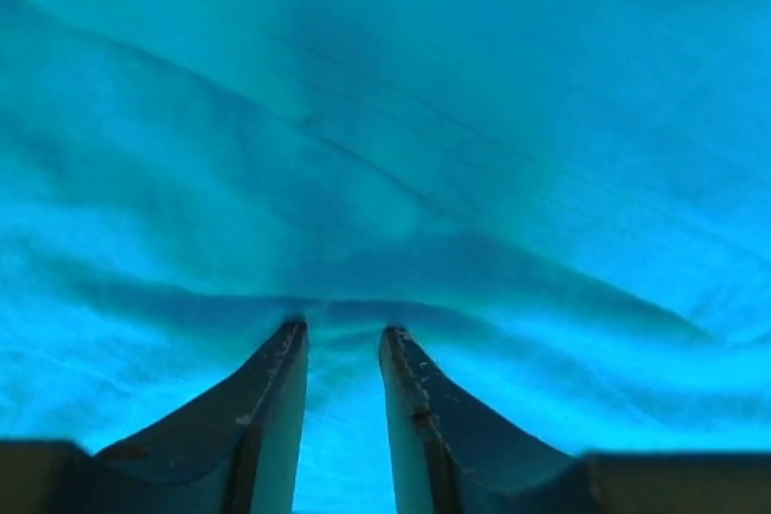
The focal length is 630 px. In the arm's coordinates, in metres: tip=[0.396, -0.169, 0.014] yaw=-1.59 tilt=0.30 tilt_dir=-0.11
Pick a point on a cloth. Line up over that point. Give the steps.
Cloth: at (528, 116)
Going straight down, the gripper lands at: (341, 341)
Gap right in the picture ≈ 0.035 m
Gap up in the picture ≈ 0.057 m
Picture right, in the arm's axes = (cos(yaw), sin(yaw)) = (cos(-1.59), sin(-1.59)) = (-0.019, -1.000)
Picture up, in the arm's axes = (-sin(yaw), cos(yaw)) = (1.000, -0.019)
Move = gap right · picture right + gap up · picture up = 0.035 · (-0.019, -1.000) + 0.057 · (1.000, -0.019) = (0.056, -0.036) m
Target = tip + move = (0.396, -0.169) + (0.056, -0.036) = (0.452, -0.205) m
Distance to move = √(0.056² + (-0.036)²) = 0.067 m
Lined up already (within 0.02 m)? 0.067 ≥ 0.02, so no
